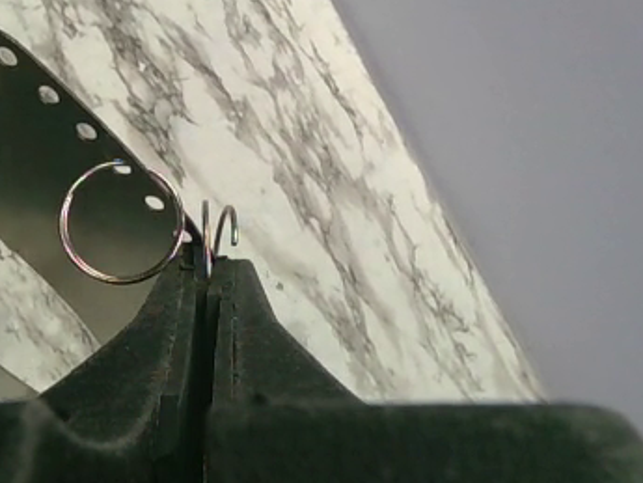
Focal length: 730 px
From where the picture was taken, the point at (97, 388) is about 3.2in away.
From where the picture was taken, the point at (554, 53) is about 26.7in away.
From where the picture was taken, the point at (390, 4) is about 29.0in away.
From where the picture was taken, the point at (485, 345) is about 29.2in away.
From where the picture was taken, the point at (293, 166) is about 23.6in away.
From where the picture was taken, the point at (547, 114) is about 27.7in away.
